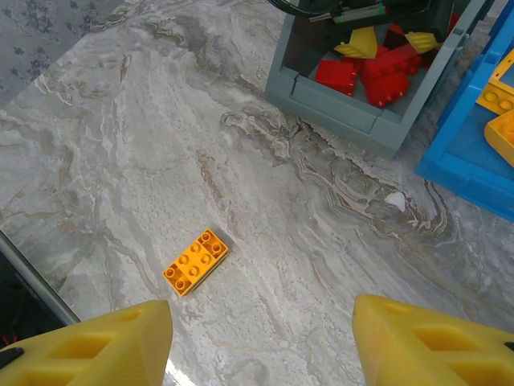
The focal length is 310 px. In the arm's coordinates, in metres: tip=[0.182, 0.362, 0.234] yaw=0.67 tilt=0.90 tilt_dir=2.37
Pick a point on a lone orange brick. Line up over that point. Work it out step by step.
Lone orange brick: at (195, 260)
Spot straight below the gripper: (299, 333)
Gap right in the image: about -0.094 m
Gap up in the image: about 0.066 m
Image right, in the arm's axes = (cos(yaw), sin(yaw)) = (cos(0.67), sin(0.67)) = (0.784, 0.621)
Image up, in the arm's axes = (-sin(yaw), cos(yaw)) = (-0.621, 0.784)
Move = gap right * image right + gap up * image up = -0.094 * (0.784, 0.621) + 0.066 * (-0.621, 0.784) = (-0.115, -0.007) m
Goal = tip + move = (0.182, 0.362) + (-0.115, -0.007) = (0.067, 0.355) m
Length of the move = sqrt((-0.115)^2 + (-0.007)^2) = 0.115 m
Lined up before moving (within 0.02 m)? 0.115 >= 0.02, so no
